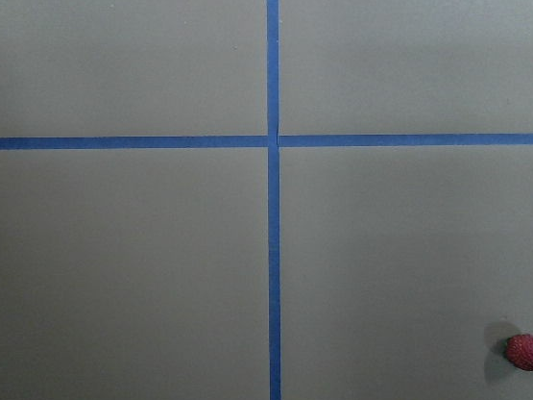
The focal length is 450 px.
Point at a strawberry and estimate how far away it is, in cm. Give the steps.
Pixel: (524, 351)
Opposite edges: (524, 334), (524, 369)
Apparent size = 369 - 334 = 35 px
Actual size ~ 2.9 cm
Depth = focal length * actual size / apparent size = 450 * 2.9 / 35 = 37.3 cm
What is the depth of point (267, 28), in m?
0.377
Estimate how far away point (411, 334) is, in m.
0.394
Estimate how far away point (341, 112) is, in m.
0.383
